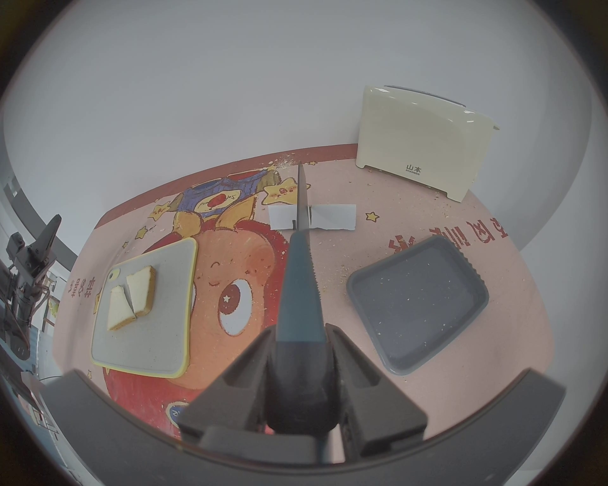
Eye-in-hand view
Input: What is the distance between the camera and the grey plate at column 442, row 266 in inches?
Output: 6.4
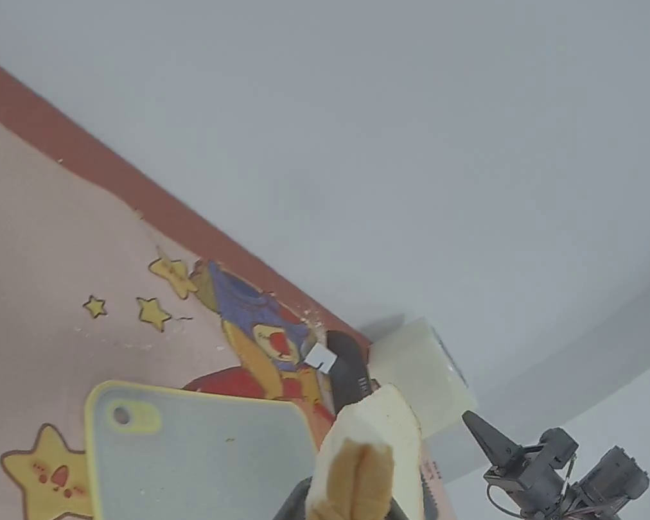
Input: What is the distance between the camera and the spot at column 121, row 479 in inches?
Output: 7.7
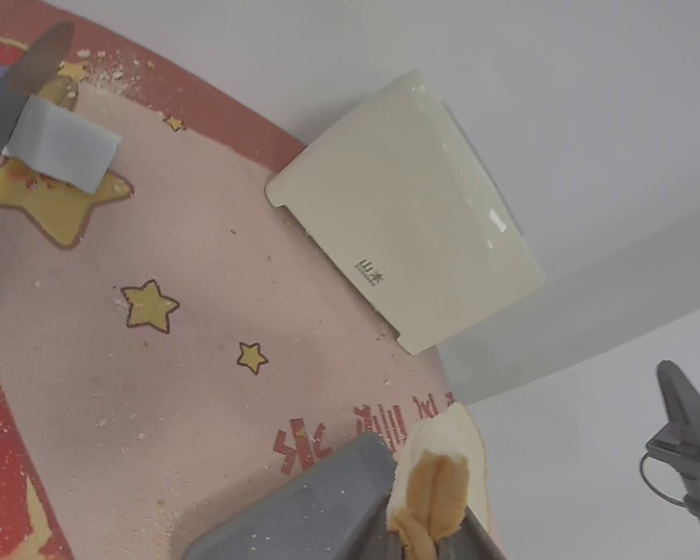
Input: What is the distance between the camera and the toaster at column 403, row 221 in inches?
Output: 9.5
